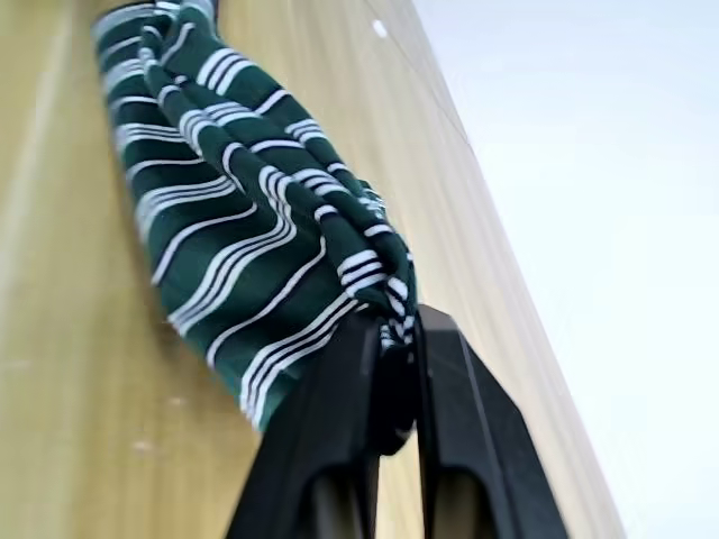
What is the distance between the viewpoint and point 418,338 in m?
0.07

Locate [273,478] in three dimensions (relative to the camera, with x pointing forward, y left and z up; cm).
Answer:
(5.6, 1.5, -3.1)

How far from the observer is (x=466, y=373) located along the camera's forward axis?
0.217ft

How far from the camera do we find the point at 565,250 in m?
0.65

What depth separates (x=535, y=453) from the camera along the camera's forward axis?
0.188ft

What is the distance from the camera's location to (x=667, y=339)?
1.840 feet

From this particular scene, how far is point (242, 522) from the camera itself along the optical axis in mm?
50

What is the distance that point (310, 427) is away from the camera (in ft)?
0.20

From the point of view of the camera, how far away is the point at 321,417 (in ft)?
0.20

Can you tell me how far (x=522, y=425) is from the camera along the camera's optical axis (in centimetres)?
6.0
